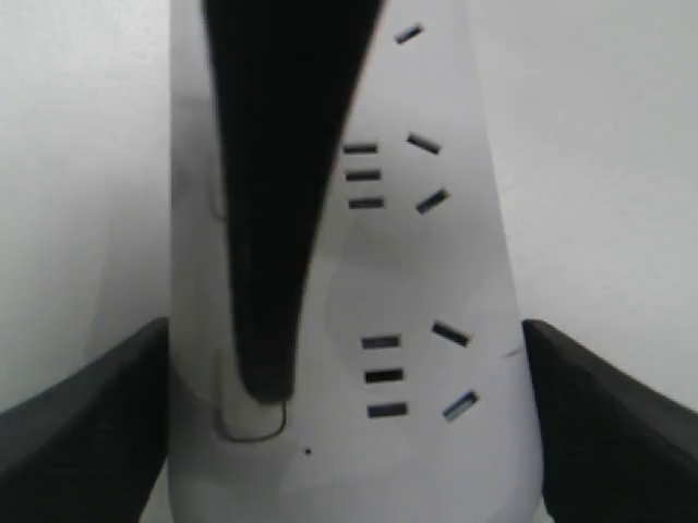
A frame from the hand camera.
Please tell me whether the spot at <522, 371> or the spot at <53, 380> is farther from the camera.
That would be the spot at <53, 380>.
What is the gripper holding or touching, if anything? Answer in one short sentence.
A dark finger-like part seems to be at or touching a switch on the white strip.
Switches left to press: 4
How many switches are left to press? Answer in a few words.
4 switches
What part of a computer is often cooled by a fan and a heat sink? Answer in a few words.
The processor (CPU)
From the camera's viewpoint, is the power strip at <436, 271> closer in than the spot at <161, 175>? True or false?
true
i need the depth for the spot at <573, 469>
It's about 96 millimetres away.
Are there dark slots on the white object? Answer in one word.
Yes
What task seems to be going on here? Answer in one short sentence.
The robot seems to be working with a switch on a white power strip.
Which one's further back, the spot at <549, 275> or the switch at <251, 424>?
It's the spot at <549, 275>.
